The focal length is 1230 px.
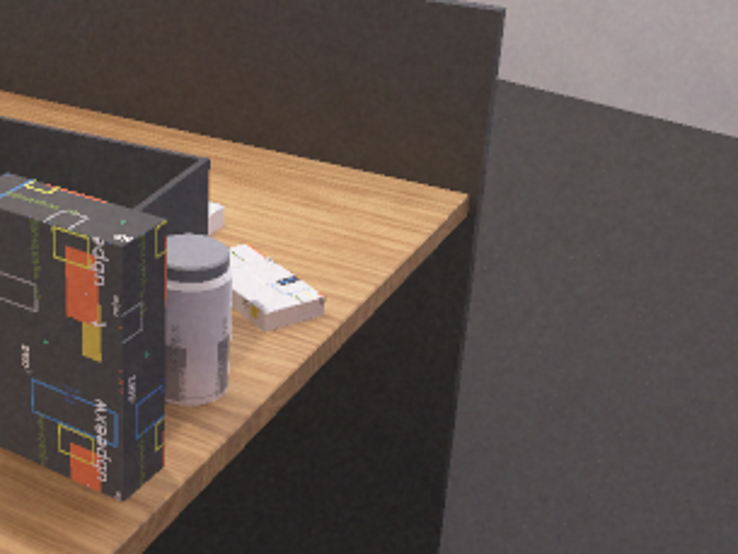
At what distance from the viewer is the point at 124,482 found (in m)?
0.944

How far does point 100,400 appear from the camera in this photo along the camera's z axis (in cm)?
92.0

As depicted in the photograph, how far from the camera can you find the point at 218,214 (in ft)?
4.573

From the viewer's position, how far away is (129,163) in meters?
1.169

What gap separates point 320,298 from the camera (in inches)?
48.59

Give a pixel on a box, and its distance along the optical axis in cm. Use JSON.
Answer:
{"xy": [66, 330], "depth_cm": 90.8}

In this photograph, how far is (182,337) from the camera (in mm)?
1039

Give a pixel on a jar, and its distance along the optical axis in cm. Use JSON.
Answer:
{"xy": [197, 320], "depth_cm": 103.4}
